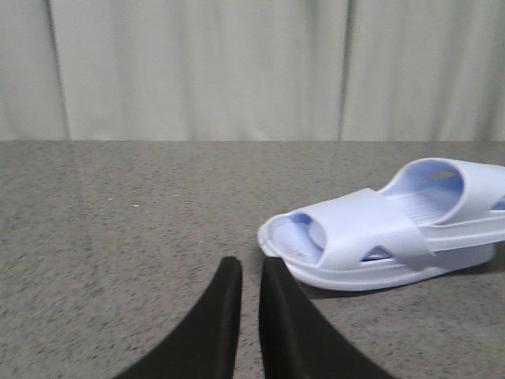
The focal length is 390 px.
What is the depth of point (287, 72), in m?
0.616
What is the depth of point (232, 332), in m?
0.075
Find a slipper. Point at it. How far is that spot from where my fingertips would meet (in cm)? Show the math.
Where the fingertips would meet: at (251, 284), depth ≈ 11.6 cm
Slipper: at (434, 223), depth ≈ 31.9 cm
Forward = object depth − fingertip depth = 31.9 − 11.6 = 20.3 cm
Right of the fingertips ≈ 14.8 cm
Down from the fingertips ≈ 0.7 cm
Distance = √(forward² + right² + down²) = √(20.3² + 14.8² + 0.7²) = 25.1 cm
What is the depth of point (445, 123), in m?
0.706
